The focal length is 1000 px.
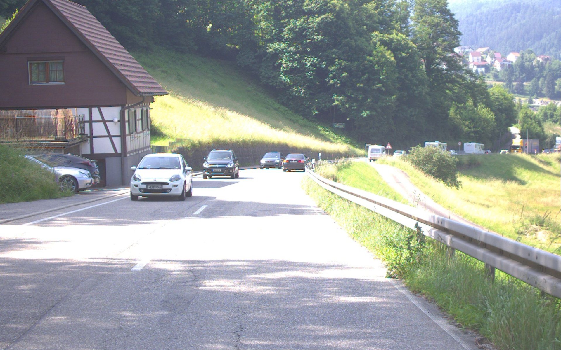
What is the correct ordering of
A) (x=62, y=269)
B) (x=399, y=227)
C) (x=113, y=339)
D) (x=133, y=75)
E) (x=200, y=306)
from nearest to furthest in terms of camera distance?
(x=113, y=339), (x=200, y=306), (x=62, y=269), (x=399, y=227), (x=133, y=75)

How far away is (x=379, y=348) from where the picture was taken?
8085mm

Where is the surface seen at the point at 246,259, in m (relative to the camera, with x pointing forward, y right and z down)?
(14.56, -0.47, 1.28)

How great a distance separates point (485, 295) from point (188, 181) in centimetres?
2262

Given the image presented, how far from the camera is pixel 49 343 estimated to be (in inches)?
319

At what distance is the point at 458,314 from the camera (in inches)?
368

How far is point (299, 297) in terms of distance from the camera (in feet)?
35.3

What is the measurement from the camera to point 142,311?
9.71 m

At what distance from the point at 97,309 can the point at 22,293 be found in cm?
138

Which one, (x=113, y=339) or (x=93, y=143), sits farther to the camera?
(x=93, y=143)

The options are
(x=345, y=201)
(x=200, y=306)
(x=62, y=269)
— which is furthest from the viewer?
(x=345, y=201)

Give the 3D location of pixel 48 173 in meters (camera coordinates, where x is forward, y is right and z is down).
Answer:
(31.43, -7.23, 0.08)

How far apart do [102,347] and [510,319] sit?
3.24 meters

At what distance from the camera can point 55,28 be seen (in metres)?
43.0

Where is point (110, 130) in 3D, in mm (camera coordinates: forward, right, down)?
(43511, -7332, -1783)

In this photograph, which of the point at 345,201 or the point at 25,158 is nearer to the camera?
the point at 345,201

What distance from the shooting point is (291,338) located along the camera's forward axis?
27.8 ft

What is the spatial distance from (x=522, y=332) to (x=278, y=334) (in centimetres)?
214

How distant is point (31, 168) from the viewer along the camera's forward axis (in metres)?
31.1

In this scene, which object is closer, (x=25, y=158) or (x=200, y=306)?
(x=200, y=306)

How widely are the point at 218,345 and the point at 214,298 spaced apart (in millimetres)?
2511

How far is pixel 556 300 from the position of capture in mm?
7636

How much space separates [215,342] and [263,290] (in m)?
3.19
